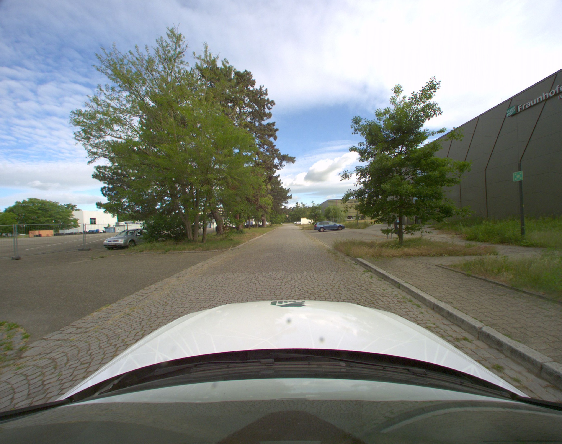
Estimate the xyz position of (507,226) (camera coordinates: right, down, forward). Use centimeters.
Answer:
(1164, 29, 1102)

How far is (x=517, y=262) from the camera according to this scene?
15.2 feet

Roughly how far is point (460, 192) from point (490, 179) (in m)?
3.30

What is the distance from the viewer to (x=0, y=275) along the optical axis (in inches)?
318

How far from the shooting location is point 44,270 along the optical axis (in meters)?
8.74

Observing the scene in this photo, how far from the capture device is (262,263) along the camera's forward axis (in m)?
7.97

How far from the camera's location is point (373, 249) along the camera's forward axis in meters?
8.07

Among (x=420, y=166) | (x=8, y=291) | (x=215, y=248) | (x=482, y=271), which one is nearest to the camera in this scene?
(x=482, y=271)

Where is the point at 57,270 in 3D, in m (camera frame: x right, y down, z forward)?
(-9.35, 2.01, 8.65)

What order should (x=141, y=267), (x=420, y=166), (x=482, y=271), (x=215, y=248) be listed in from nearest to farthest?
1. (x=482, y=271)
2. (x=141, y=267)
3. (x=420, y=166)
4. (x=215, y=248)

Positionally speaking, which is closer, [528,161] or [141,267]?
[141,267]

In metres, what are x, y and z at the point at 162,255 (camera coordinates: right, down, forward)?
(-7.20, 2.01, 12.33)

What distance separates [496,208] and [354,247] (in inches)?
666

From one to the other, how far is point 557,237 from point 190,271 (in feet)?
47.1

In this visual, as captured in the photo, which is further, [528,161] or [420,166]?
[528,161]

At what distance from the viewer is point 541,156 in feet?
47.4

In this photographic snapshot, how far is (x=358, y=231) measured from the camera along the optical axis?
2464cm

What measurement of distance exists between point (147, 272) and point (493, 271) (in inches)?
393

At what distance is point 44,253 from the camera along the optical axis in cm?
1570

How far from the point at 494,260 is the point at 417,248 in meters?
3.24

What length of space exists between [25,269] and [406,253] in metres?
16.0

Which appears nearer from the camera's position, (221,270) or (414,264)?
(414,264)

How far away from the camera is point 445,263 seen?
595 centimetres
